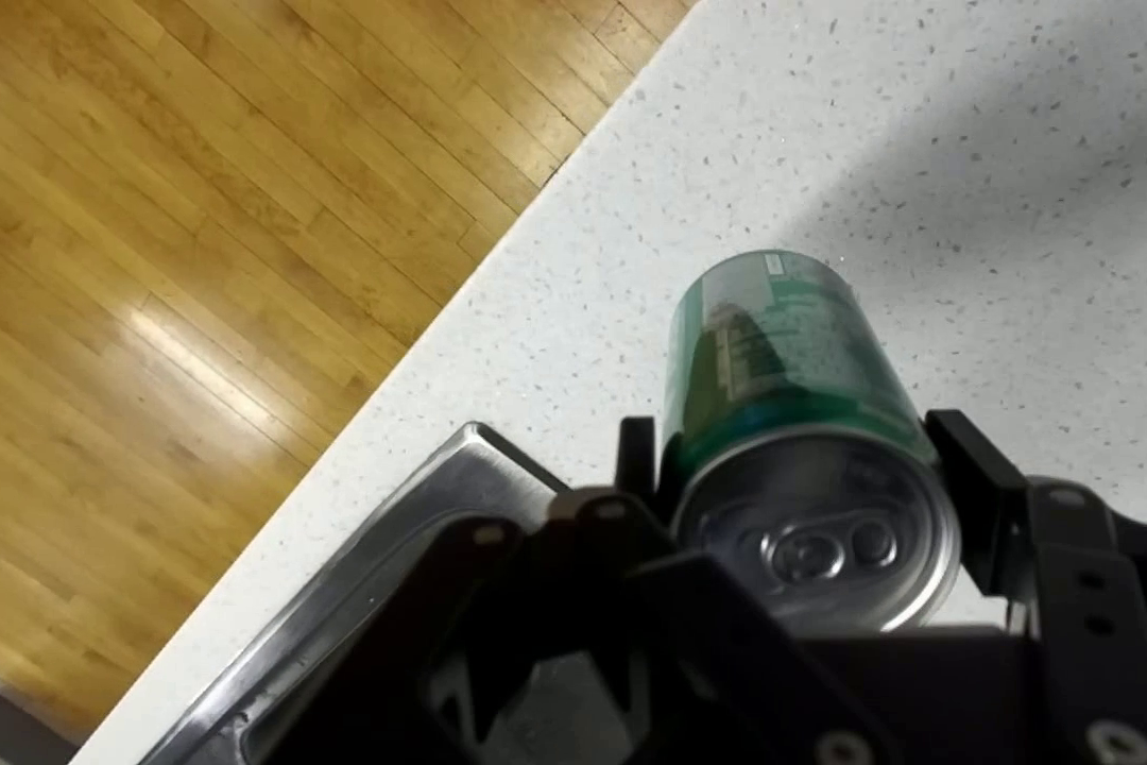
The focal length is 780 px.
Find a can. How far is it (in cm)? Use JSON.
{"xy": [800, 460], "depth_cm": 13.5}
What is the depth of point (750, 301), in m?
0.181
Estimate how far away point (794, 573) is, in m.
0.141
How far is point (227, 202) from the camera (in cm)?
129.4
